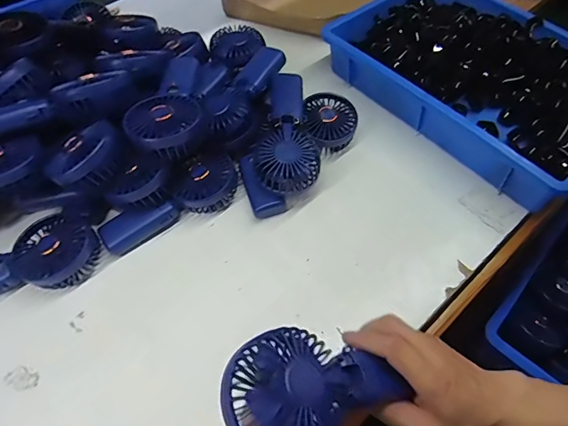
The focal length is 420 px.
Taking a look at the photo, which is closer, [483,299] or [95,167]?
[95,167]

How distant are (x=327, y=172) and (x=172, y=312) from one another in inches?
10.59

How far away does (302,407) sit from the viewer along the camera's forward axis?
276 millimetres

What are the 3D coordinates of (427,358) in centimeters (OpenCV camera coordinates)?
(11.9, 12.1, 33.7)

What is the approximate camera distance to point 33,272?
1.702 feet

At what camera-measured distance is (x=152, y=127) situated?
499mm

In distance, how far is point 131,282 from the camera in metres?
0.54

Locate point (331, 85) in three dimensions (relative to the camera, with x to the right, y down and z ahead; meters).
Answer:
(0.087, -0.227, 0.739)

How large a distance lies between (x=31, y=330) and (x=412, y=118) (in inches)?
22.03

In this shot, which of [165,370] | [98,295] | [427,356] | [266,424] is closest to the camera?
[266,424]

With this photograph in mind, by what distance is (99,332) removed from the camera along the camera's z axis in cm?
50.4

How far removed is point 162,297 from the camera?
52.7 centimetres

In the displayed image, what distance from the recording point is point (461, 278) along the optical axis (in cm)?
48.8

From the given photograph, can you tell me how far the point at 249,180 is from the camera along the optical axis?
56.2 centimetres

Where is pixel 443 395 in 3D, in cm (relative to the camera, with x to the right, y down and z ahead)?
(12.8, 14.6, 32.5)

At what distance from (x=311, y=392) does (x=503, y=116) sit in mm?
529

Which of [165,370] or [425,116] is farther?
[425,116]

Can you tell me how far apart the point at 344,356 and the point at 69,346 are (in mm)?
327

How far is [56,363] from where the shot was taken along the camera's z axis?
48.7 centimetres

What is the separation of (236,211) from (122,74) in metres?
0.22

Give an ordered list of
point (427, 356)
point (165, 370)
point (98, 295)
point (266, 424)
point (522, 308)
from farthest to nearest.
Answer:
point (522, 308), point (98, 295), point (165, 370), point (427, 356), point (266, 424)

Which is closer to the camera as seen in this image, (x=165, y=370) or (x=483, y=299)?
(x=165, y=370)

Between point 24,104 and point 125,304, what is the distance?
0.832 ft
